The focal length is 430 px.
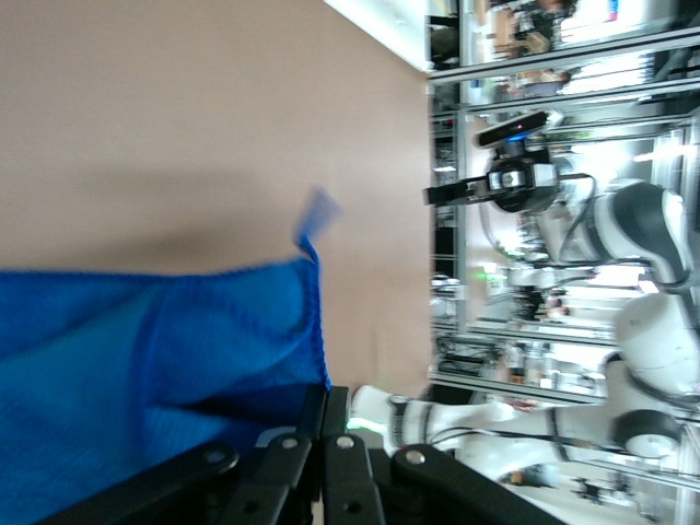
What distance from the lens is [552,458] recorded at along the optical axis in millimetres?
941

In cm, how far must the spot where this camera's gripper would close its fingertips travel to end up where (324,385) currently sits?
1.7

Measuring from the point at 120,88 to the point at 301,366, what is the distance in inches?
19.55

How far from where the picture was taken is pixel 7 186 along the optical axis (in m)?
0.414

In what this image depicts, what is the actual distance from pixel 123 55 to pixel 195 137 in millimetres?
134

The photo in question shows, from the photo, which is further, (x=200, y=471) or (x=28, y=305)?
(x=28, y=305)

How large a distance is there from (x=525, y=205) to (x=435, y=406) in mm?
741

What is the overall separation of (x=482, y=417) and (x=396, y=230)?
1.972 ft

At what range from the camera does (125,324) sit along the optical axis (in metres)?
0.213

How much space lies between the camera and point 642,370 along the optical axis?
662mm

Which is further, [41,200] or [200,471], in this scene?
[41,200]

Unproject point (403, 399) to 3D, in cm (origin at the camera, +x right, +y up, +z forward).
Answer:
(13.8, -37.0, 118.1)

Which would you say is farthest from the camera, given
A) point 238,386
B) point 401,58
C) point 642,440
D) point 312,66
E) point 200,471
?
point 401,58

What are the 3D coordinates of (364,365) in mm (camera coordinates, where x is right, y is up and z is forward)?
(31, -271, 1166)

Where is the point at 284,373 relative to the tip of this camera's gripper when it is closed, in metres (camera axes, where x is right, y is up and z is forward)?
(-0.019, 0.016, 0.018)

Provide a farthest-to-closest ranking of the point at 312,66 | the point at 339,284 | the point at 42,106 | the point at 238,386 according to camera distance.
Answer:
the point at 339,284
the point at 312,66
the point at 42,106
the point at 238,386

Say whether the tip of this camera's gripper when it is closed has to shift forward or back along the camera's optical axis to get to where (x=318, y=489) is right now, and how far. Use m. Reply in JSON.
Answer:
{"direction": "back", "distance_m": 0.034}

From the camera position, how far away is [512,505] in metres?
0.092

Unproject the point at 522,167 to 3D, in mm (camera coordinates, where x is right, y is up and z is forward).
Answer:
(213, 125, 533)

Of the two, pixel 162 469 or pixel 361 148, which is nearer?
pixel 162 469

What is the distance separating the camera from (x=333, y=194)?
97.9 cm

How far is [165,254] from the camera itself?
1.903 feet

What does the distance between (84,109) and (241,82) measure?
0.283 m

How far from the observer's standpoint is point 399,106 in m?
1.336

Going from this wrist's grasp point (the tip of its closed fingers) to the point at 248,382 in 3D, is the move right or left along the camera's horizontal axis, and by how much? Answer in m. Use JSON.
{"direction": "left", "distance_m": 0.035}

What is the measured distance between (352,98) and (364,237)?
35.2 cm

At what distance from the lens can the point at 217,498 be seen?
0.351ft
